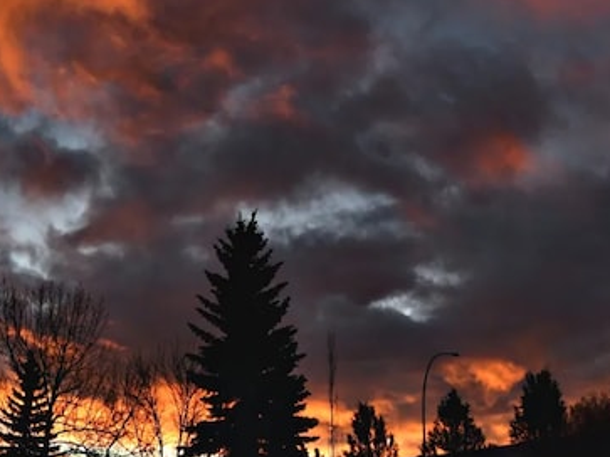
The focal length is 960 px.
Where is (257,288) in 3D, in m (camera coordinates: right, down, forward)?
(-2.79, 3.58, 57.58)

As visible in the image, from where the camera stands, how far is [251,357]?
5533 cm

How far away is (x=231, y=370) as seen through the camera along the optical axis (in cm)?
5479

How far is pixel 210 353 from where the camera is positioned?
56062 millimetres

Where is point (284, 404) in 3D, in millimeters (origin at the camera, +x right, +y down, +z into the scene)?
(-1131, 10019, 54893)

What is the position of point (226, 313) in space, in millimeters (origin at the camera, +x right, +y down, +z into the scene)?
(-4644, 5025, 56999)

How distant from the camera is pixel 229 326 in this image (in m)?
56.7

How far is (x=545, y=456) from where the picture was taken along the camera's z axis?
151 feet

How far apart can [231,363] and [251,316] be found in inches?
123

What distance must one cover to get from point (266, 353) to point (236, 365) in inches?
76.1

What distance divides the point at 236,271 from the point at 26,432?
19056 millimetres

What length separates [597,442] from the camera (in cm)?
4404

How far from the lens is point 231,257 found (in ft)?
191

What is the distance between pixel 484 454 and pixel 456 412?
2169 centimetres

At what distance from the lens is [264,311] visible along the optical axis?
2240 inches

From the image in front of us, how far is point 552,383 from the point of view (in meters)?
61.0

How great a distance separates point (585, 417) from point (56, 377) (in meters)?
33.3

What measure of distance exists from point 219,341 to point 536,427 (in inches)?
775
